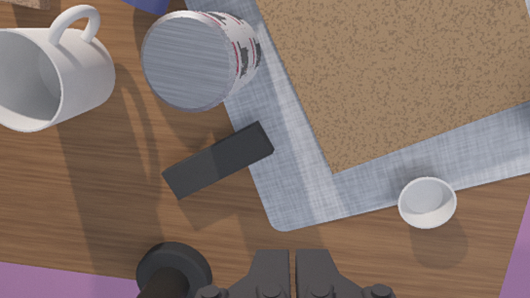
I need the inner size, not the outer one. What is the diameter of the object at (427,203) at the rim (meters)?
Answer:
about 0.052 metres
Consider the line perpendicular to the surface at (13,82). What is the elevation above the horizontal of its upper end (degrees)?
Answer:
about 1 degree
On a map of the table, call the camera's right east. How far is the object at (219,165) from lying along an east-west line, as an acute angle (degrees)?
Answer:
about 30 degrees
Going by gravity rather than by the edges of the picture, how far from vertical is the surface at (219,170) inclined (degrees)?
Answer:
about 90 degrees
